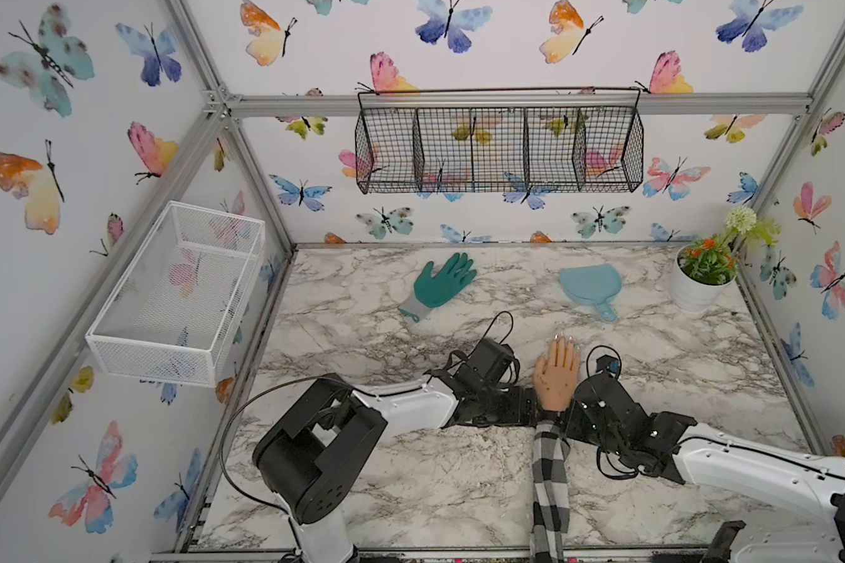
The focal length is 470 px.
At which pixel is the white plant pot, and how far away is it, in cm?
(704, 279), 102.8 cm
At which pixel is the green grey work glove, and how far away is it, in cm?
(431, 290), 113.5 cm
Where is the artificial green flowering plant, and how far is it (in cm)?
(700, 260), 97.3 cm
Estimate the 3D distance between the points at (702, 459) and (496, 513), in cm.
40.4
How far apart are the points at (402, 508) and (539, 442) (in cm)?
26.8
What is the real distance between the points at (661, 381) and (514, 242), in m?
0.525
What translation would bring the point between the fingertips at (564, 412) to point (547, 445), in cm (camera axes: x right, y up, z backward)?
-3.5, -5.1, 2.8
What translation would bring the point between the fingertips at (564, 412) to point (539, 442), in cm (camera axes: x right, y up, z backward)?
-4.8, -4.8, 1.9
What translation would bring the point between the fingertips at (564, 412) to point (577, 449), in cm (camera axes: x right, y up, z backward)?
3.0, -7.8, -2.9
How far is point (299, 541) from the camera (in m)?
0.572
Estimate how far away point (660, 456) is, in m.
0.596
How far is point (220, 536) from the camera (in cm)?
80.3
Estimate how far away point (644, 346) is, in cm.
105.4
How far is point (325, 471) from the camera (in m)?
0.467
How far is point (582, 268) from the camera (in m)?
1.192
